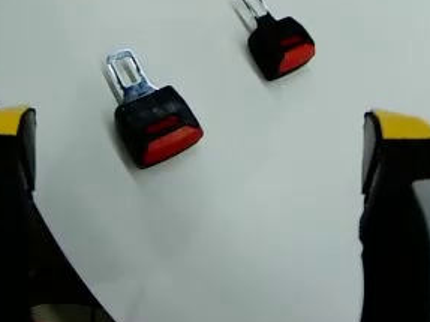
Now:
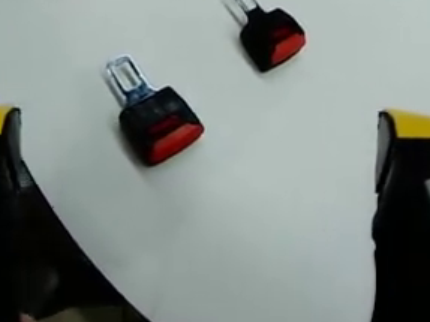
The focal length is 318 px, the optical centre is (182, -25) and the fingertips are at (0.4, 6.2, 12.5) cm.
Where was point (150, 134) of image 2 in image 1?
[145, 135]
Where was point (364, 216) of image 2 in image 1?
[352, 222]
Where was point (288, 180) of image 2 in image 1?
[287, 193]
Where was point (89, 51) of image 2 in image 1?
[90, 43]
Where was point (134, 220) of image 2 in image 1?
[122, 224]
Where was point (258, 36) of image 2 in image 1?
[266, 43]
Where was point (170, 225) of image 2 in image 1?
[159, 231]
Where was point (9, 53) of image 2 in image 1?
[9, 40]
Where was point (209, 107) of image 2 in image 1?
[209, 111]
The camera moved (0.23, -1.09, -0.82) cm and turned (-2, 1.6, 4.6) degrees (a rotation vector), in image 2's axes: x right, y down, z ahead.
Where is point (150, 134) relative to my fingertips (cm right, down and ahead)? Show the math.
Same point in image 1: (145, 135)
Lens distortion: too large to triangulate
Estimated depth ≈ 19.4 cm
Right of the camera ≈ -2.2 cm
Down from the camera ≈ 10.7 cm
Offset = (right, down, depth) − fingertips = (-2.2, 10.7, 19.4) − (0.4, 6.2, 12.5) = (-2.6, 4.5, 6.9) cm
Between the fingers? no
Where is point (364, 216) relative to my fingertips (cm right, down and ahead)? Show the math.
Same point in image 1: (352, 222)
Lens distortion: too large to triangulate
Estimated depth ≈ 18.1 cm
Right of the camera ≈ 15.8 cm
Down from the camera ≈ 21.0 cm
Offset = (right, down, depth) − fingertips = (15.8, 21.0, 18.1) − (0.4, 6.2, 12.5) = (15.4, 14.8, 5.6) cm
Between the fingers? no
